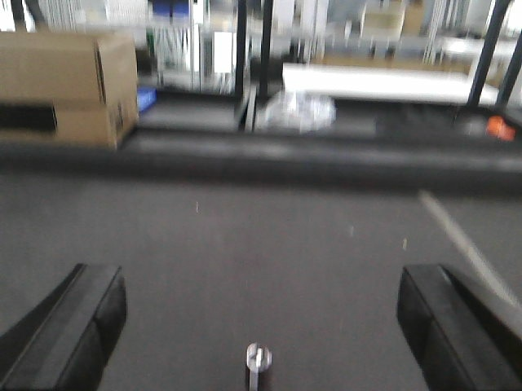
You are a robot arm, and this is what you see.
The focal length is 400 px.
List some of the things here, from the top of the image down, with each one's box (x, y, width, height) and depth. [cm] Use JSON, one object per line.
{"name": "brown cardboard box", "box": [0, 32, 138, 115], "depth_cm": 83.7}
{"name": "clear plastic bag", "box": [259, 91, 77, 42], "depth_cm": 155.6}

